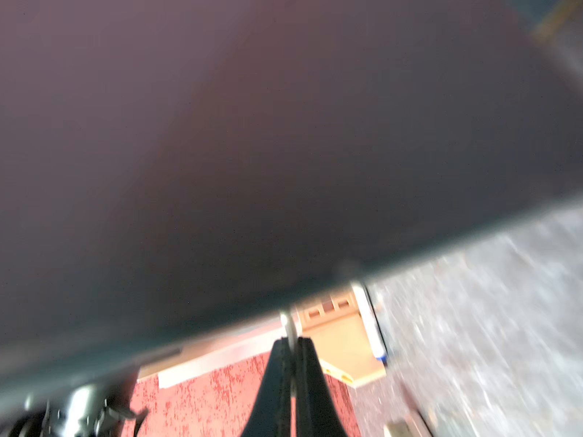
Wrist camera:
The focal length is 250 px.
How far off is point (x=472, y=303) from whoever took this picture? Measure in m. I'd estimate 0.152 m.
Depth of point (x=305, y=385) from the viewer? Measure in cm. I'd say 7.1 cm.
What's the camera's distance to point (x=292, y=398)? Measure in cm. Estimated at 7.1 cm.
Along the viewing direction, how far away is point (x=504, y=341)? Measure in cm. About 13.5 cm.
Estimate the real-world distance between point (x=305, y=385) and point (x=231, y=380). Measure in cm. Roughly 68.0 cm in a straight line.
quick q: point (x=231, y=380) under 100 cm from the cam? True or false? True.
